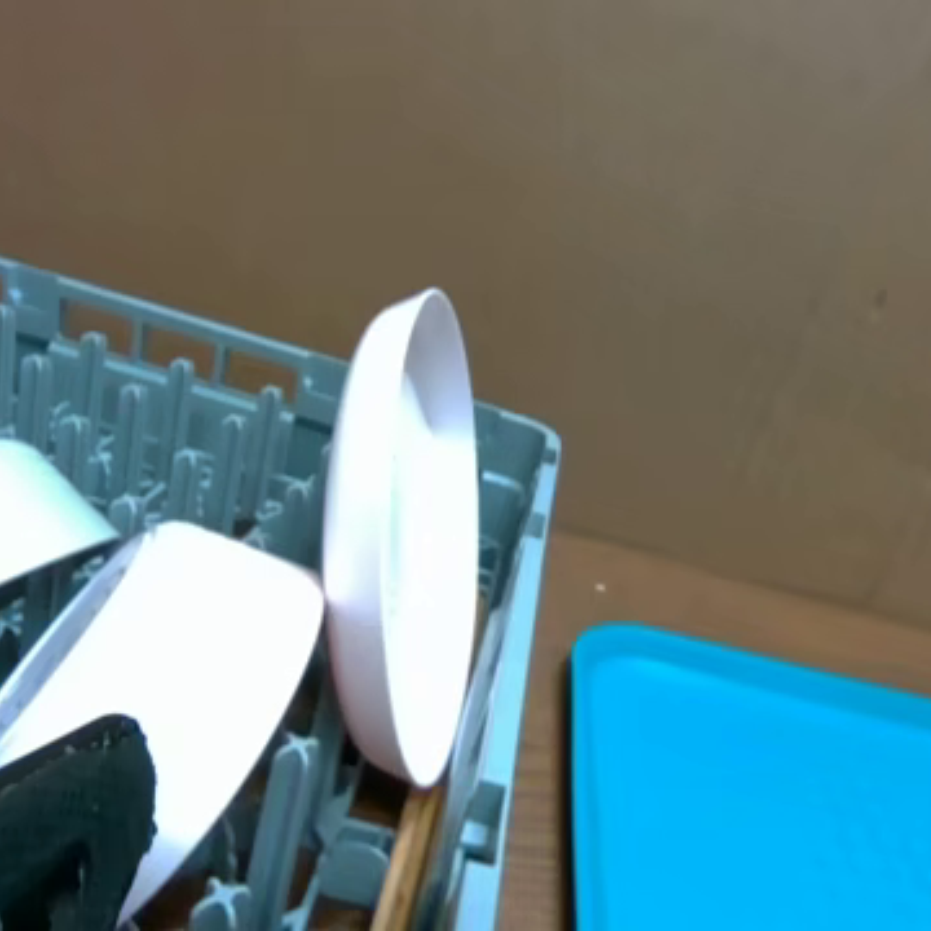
Query: how far forward must the claw go to be level with the white plate at pixel (396,709)
[millimeters] Return JSON.
Result: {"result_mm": 123}
Query: Tell me the sideways distance I'd have to cover to line up with the white plate at pixel (396,709). [millimeters] Return JSON. Count right as positive.
Result: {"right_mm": -48}
